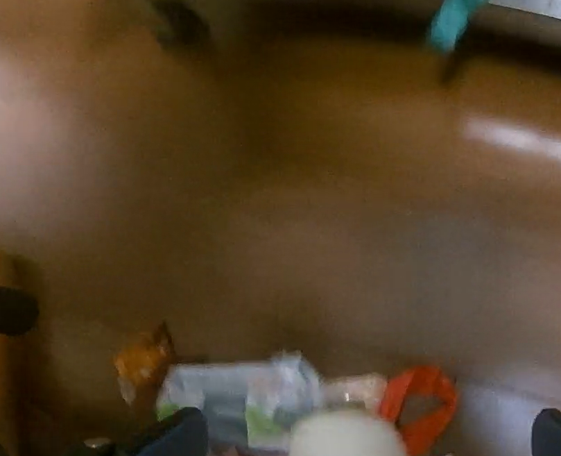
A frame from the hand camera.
Of pixel (x=444, y=303) and pixel (x=195, y=103), the more remote from the camera is pixel (x=195, y=103).
Pixel (x=239, y=147) lies at roughly 39.2 cm from the camera.
Looking at pixel (x=458, y=171) and pixel (x=388, y=452), what sits nearer the lens is pixel (x=388, y=452).
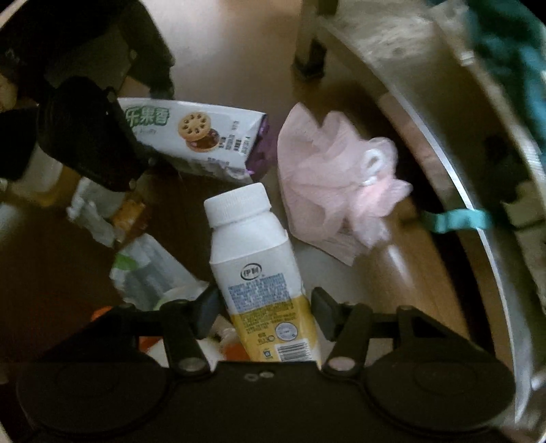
Of pixel (x=283, y=44) and pixel (x=243, y=281), the more remote from the camera is pixel (x=283, y=44).
Pixel (x=307, y=219) lies at roughly 24.9 cm from the camera.
Looking at pixel (x=436, y=143) and pixel (x=374, y=283), what sits nearer the lens is pixel (x=436, y=143).
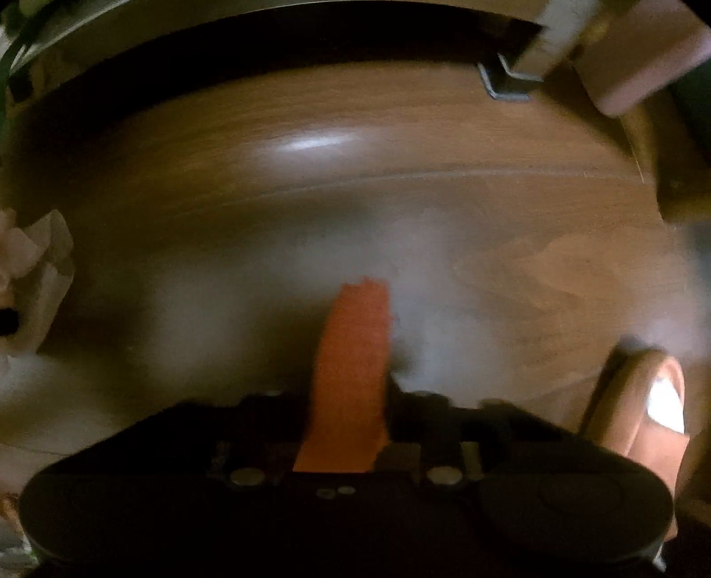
Pixel (x=132, y=384) lies at roughly 15.6 cm from the camera.
